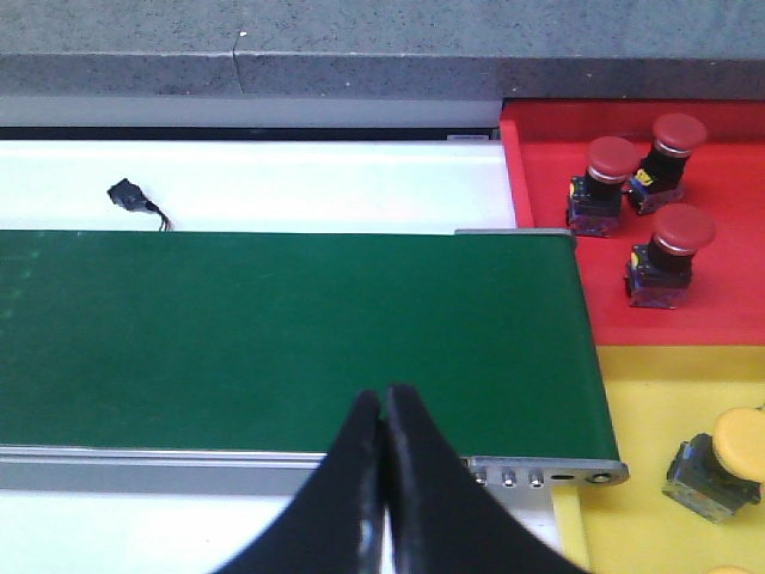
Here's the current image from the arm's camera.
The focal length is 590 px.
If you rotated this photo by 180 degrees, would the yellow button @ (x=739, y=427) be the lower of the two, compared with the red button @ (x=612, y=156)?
No.

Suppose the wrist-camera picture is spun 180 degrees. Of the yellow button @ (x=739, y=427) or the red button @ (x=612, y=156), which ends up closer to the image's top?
The yellow button.

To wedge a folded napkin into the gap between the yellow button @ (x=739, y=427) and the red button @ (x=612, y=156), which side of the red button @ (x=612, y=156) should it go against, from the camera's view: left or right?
Right.

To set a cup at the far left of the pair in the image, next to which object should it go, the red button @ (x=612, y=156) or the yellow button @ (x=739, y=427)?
The red button.

